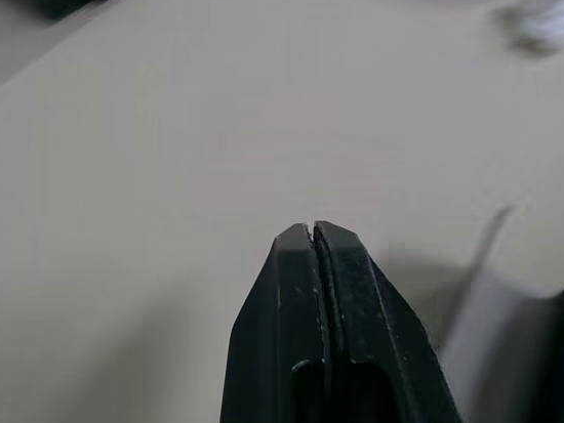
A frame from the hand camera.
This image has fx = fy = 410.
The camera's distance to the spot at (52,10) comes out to 33.6 centimetres.
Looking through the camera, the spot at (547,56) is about 25.4 centimetres away.
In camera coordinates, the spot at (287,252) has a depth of 7.8 centimetres.
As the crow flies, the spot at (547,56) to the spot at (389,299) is 26.5 centimetres.
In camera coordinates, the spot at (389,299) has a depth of 6.8 centimetres.
